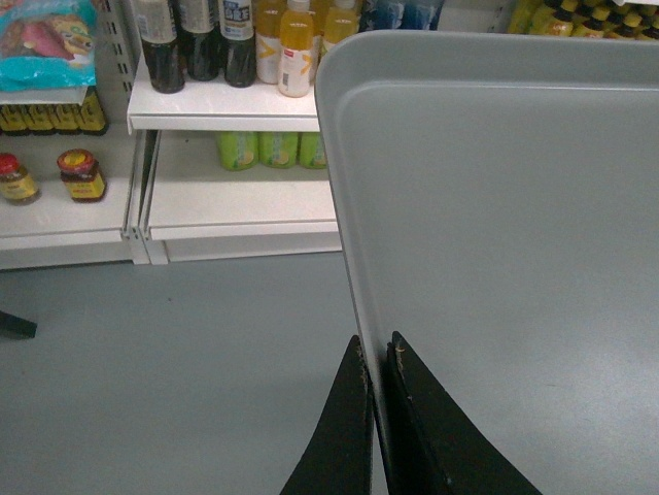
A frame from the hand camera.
Measured from the camera, pixel <418, 271> is 11.8 cm away.
Of pixel <295, 139> and pixel <379, 377>, the one sitting further away is pixel <295, 139>.
Comparing pixel <619, 80> and pixel <248, 190>, the more distant object is pixel <248, 190>.
In the real scene, pixel <295, 139> and pixel <103, 26> are separated by 50.8 cm, point to point.
In this image, the depth of pixel <171, 202> is roughly 100.5 cm.
Pixel <103, 26> has a depth from the camera of 97.0 cm.
The direct distance between pixel <171, 202> and pixel <418, 271> works out to 99.0 cm.
The estimated distance from pixel <619, 80> to pixel <379, 377> is 17.6 cm.
